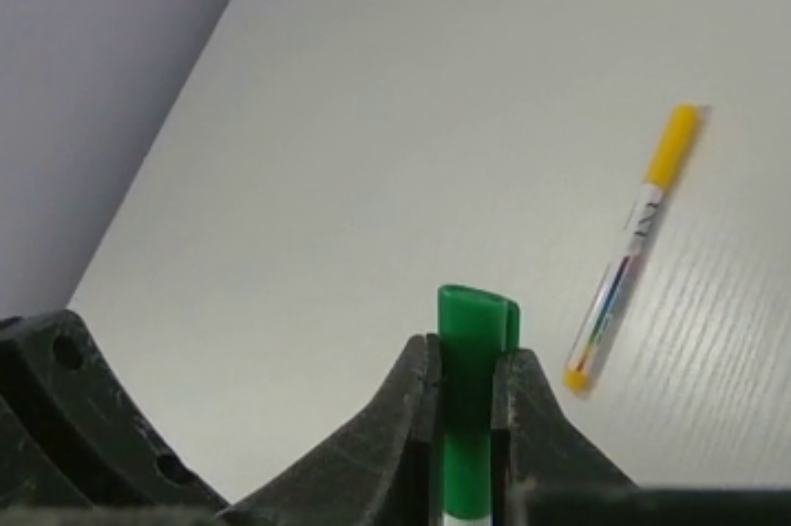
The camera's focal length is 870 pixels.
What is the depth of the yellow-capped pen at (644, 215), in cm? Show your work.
True span ≈ 14.1 cm
Opposite edges: (573, 387), (690, 106)
Apparent span = √((690 - 573)² + (387 - 106)²) = 304 px
Distance from the camera = focal length × true span / apparent span = 870 × 14.1 / 304 = 40.4 cm
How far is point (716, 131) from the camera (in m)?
0.40
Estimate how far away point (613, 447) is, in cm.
36.1
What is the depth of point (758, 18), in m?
0.41
